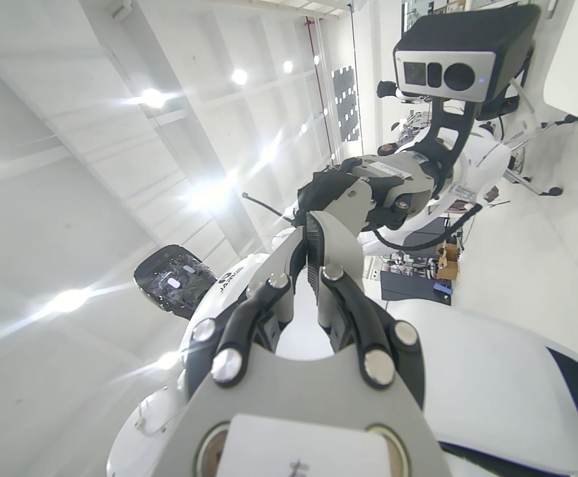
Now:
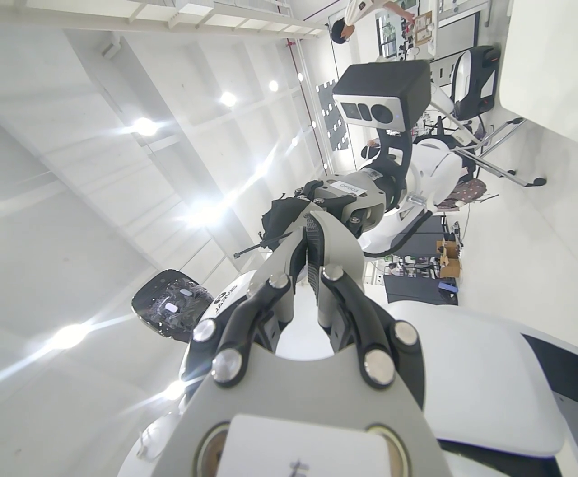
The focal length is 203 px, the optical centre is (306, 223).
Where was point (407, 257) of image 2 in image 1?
[406, 256]
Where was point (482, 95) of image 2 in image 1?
[506, 95]
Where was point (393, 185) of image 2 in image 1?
[438, 172]
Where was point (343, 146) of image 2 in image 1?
[353, 137]
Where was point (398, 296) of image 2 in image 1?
[393, 292]
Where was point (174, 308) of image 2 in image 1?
[176, 283]
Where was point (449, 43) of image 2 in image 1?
hidden
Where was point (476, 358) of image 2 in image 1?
[492, 364]
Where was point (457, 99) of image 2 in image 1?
hidden
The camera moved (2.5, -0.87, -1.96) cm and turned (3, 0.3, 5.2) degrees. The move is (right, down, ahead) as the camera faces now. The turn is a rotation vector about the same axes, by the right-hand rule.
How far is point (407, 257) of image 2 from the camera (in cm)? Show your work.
In image 1: (406, 256)
Lens distortion: small
Without the rotation = (406, 256) rotated by (-3, -0.3, -5.2) degrees = (409, 258)
Parallax in x = 409 - 407 = 2 px, too small to triangulate
Estimated depth ≈ 450.9 cm
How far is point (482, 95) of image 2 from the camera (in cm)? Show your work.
In image 1: (506, 95)
Lens distortion: small
Without the rotation = (506, 95) rotated by (-3, -0.3, -5.2) degrees = (486, 93)
Parallax in x = 486 - 482 = 4 px, too small to triangulate
Estimated depth ≈ 223.6 cm
